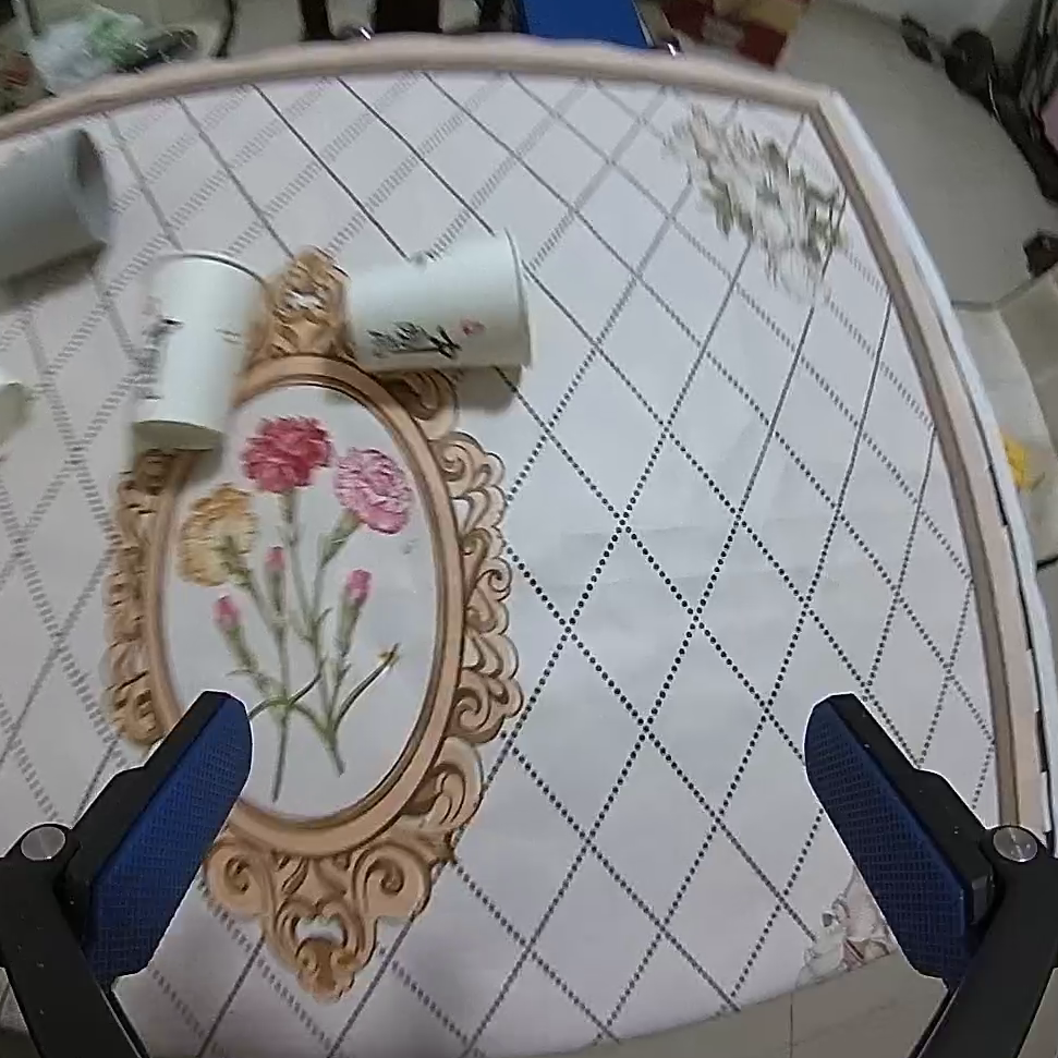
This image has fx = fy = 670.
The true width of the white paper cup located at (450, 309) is 6 centimeters.
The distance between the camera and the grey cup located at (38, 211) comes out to 31 centimeters.
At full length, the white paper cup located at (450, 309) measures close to 9 centimeters.
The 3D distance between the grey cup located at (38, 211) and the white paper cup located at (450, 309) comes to 28 centimeters.
